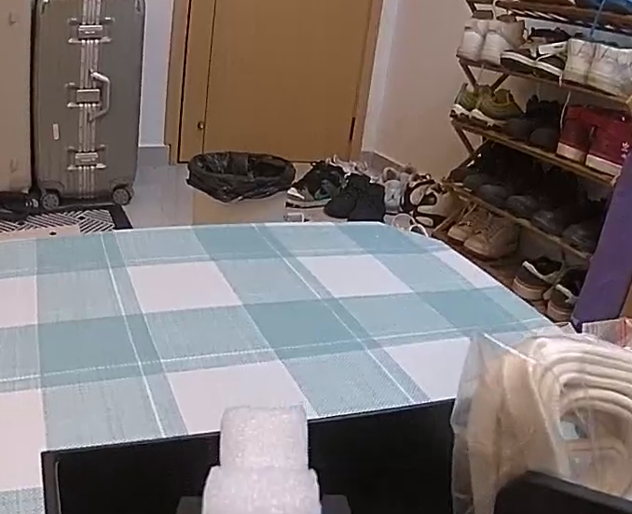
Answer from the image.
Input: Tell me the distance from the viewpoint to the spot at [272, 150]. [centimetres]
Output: 264.3 centimetres
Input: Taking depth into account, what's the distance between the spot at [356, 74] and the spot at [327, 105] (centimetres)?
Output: 21.2 centimetres
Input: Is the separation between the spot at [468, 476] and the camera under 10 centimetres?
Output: No
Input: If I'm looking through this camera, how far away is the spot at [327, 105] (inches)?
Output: 104.7 inches
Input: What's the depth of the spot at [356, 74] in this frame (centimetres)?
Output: 264.6 centimetres
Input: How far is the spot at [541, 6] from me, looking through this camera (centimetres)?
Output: 145.5 centimetres
